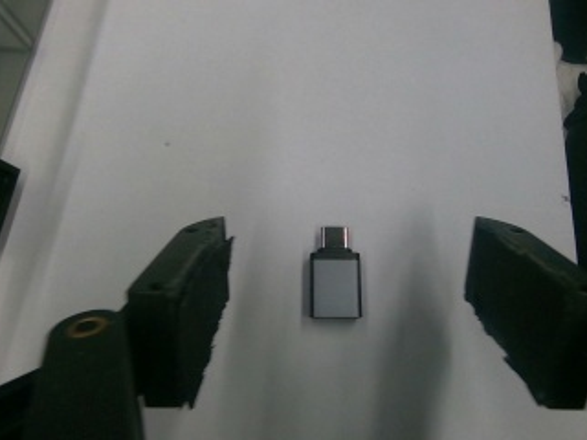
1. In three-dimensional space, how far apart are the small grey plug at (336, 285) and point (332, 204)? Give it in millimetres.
Straight line: 27 millimetres.
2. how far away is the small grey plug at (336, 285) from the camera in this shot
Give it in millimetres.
I'd say 112 millimetres.
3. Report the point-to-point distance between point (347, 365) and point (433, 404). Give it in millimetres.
Roughly 26 millimetres.
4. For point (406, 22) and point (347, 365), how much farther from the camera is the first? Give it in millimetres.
It's 33 millimetres farther away.
